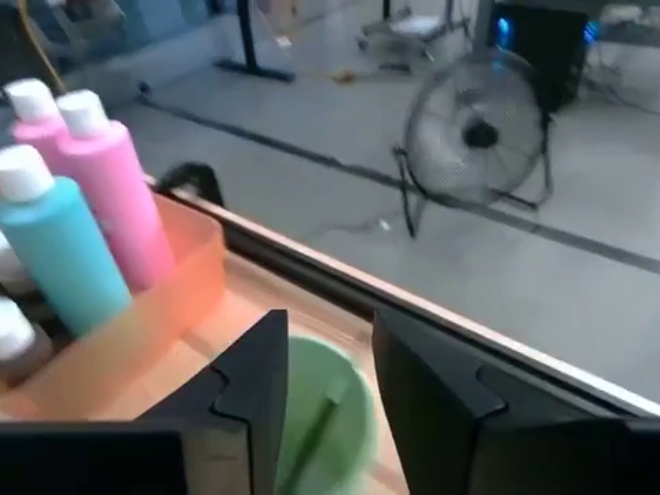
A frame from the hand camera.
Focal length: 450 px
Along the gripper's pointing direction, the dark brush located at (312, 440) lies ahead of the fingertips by 3.2 inches.
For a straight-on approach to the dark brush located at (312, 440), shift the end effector 0.0 inches left and 4.6 inches down.
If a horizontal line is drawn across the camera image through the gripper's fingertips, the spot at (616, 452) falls below it.
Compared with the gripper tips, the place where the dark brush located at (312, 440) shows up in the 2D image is lower.
